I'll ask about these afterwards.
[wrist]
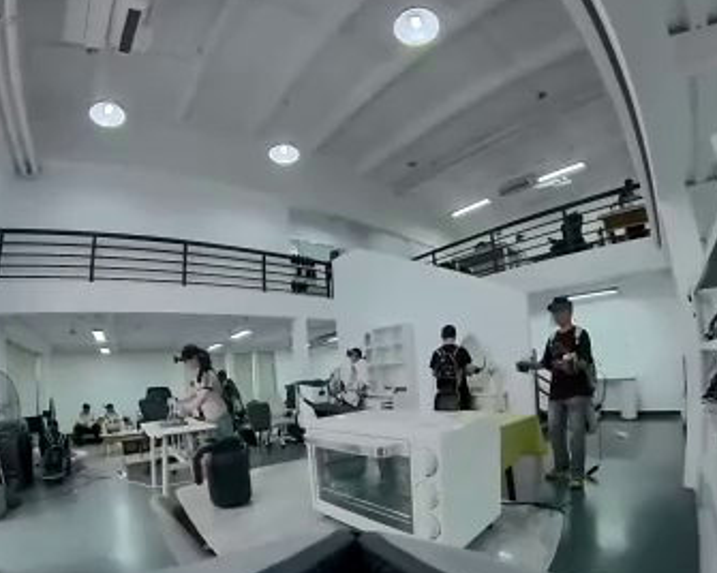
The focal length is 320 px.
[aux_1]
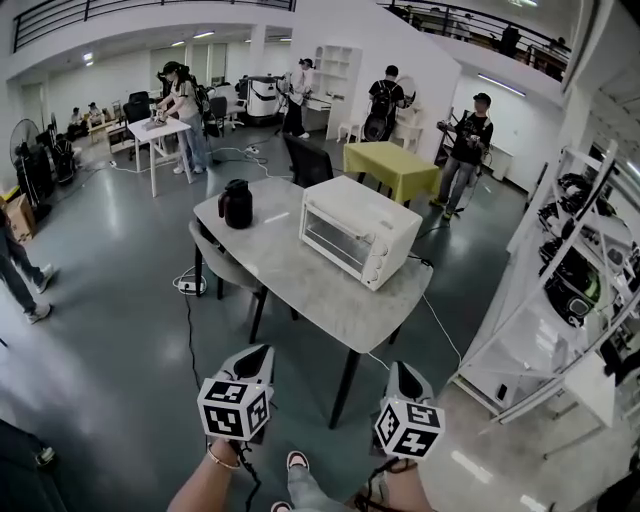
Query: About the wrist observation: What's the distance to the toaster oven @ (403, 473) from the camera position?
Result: The toaster oven @ (403, 473) lies at roughly 0.57 metres from the camera.
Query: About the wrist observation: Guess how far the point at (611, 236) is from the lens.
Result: The distance from the camera to the point at (611, 236) is 4.51 metres.
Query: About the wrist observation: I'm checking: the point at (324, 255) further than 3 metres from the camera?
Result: Yep.
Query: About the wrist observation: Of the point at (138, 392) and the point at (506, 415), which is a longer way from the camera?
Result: For the point at (138, 392) versus the point at (506, 415), the deeper object is the point at (138, 392).
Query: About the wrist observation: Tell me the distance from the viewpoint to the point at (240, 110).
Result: The camera's distance to the point at (240, 110) comes out to 5.44 metres.
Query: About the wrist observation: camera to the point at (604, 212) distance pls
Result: Measured from the camera, the point at (604, 212) is 4.64 metres away.
